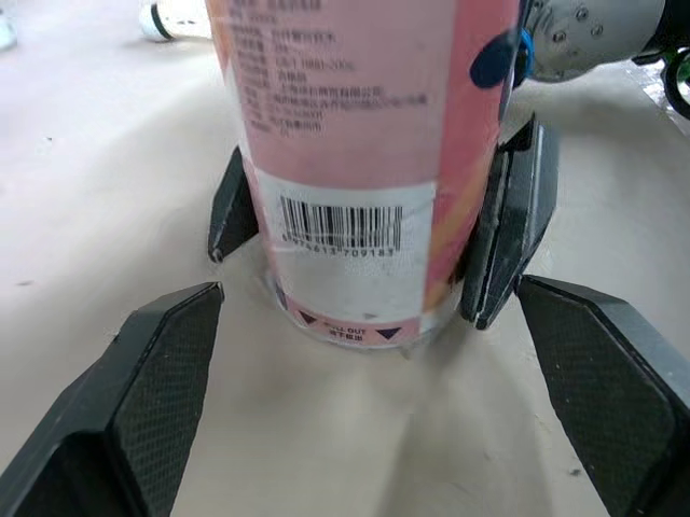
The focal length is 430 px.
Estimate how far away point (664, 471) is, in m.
0.058
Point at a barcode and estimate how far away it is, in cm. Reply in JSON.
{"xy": [339, 226], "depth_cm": 8.6}
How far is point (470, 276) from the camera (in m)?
0.104
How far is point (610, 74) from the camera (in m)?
0.253
